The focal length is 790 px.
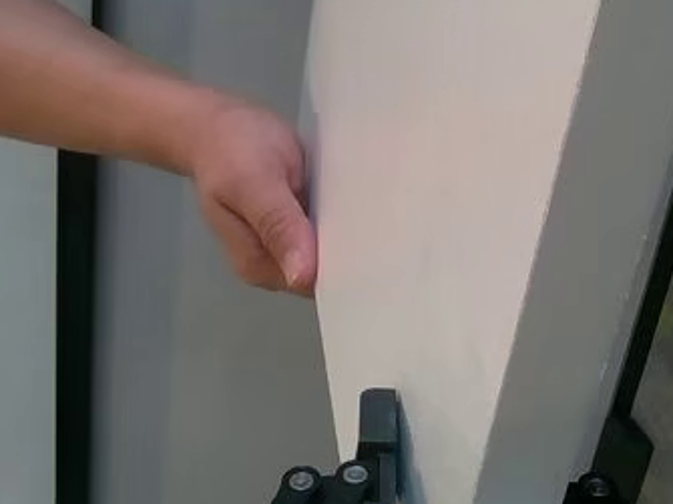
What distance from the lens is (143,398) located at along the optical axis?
1335mm

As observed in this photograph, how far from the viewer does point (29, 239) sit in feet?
3.89

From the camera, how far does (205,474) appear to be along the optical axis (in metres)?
1.42

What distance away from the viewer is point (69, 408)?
1305 mm

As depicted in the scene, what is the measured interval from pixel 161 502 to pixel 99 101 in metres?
1.14

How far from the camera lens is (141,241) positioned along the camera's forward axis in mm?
1230

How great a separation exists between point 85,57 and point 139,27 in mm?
719

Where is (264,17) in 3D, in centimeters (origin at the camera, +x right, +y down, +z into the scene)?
(-10.3, -33.9, 113.2)

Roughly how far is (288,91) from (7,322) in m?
0.55

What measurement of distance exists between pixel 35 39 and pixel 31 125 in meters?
0.05

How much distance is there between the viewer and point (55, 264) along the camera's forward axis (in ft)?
3.98

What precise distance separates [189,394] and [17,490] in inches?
12.54

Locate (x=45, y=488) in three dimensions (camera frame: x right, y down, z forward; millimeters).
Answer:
(-480, 391, 1358)

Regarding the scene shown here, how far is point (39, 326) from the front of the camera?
1243mm

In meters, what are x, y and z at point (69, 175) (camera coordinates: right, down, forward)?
(-0.382, -0.111, 1.159)

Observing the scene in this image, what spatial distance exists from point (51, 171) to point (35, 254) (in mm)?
130

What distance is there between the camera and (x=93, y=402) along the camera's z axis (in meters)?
1.32

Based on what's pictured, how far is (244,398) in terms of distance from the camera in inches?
54.33
